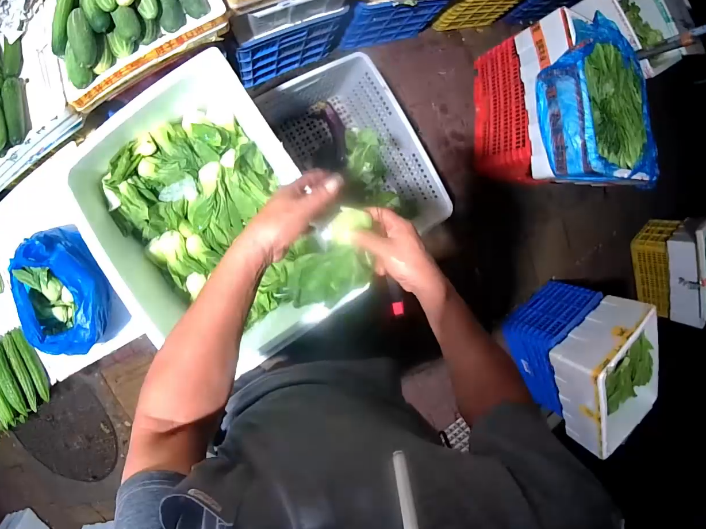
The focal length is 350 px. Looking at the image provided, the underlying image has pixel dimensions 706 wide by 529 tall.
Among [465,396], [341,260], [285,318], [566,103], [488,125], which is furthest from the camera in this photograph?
[488,125]

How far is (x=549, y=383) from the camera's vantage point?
1.351 meters

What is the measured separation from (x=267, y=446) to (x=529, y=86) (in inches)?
51.95

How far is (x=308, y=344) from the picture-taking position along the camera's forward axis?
2.387 feet

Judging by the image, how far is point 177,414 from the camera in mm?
308

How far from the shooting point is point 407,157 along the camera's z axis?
112.6cm

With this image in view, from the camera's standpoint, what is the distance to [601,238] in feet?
5.691

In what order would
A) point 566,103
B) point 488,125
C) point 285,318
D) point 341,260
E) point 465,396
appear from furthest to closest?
1. point 488,125
2. point 566,103
3. point 285,318
4. point 341,260
5. point 465,396

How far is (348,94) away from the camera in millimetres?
1186

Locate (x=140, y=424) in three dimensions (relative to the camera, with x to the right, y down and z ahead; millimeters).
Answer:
(-211, 162, 279)

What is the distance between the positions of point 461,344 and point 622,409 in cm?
152.3

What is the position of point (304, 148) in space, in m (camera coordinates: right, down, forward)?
(-0.183, -0.432, 1.265)

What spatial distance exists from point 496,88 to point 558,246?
0.870 metres

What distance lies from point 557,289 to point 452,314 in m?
1.385

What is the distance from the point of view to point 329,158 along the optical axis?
1279mm

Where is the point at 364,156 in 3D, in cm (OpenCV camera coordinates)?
(4.3, -40.6, 128.9)

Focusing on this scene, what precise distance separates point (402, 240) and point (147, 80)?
80.4cm

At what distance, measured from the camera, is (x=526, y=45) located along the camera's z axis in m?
1.006

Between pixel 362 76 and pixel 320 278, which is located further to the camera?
pixel 362 76

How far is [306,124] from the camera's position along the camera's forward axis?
4.127 feet

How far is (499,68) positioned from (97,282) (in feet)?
5.297

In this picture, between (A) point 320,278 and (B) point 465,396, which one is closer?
(B) point 465,396

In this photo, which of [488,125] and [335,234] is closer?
[335,234]
